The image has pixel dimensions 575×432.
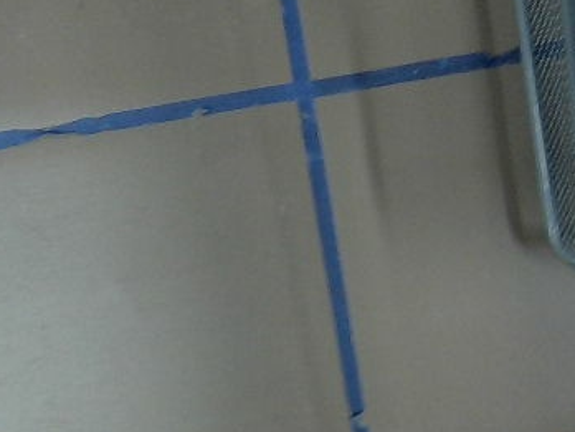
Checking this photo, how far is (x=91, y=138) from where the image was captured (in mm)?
434

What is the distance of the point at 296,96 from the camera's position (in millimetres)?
434

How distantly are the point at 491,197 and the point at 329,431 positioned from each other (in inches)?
6.72

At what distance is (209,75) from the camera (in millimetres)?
430

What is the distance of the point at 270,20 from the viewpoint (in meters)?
0.43

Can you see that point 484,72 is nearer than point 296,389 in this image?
Yes

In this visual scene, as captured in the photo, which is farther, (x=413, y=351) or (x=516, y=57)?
(x=413, y=351)

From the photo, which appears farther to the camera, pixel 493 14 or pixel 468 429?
pixel 468 429

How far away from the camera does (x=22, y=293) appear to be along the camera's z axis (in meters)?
0.45

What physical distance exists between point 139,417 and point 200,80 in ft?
0.67

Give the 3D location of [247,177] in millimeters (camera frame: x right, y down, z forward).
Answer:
(-23, -22, 441)

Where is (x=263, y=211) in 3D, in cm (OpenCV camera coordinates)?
(-1.4, -0.3, 44.5)

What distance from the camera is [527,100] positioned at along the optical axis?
438mm

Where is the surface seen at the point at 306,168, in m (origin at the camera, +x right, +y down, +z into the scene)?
(0.011, -0.028, 0.441)

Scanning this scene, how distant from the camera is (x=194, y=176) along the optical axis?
0.44 m

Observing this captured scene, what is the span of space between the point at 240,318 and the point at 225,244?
0.05 m

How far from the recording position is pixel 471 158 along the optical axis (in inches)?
17.48

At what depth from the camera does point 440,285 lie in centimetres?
45.7

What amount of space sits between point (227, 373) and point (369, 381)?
0.09 metres

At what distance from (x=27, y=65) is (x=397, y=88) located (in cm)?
21.0

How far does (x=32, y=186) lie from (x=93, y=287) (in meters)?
0.07
